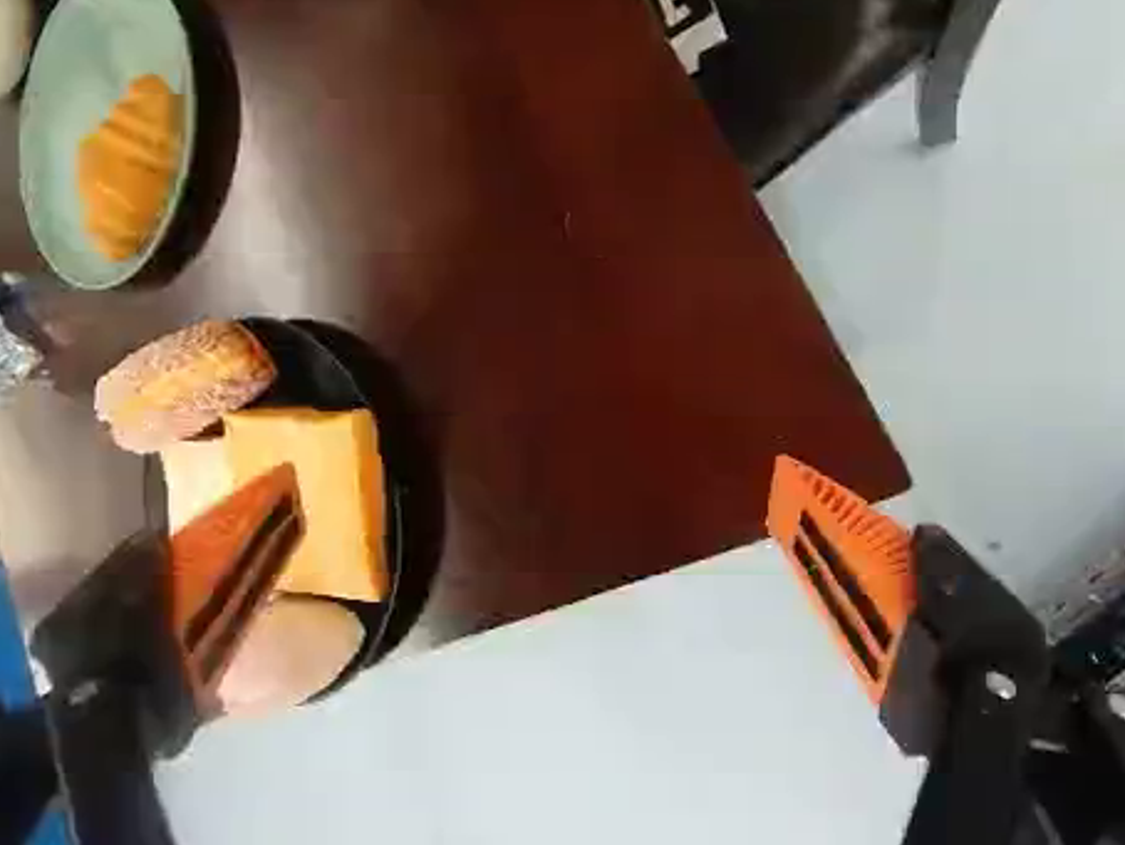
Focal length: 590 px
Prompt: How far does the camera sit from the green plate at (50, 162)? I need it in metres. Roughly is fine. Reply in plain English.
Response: About 0.52 metres from the camera.

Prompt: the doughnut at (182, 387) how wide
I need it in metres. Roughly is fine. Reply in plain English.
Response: That'd be about 0.06 metres.

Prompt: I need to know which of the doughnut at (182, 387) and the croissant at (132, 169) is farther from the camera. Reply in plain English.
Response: The croissant, by depth.

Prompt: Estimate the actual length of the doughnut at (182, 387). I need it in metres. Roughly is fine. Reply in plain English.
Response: It comes to about 0.11 metres.

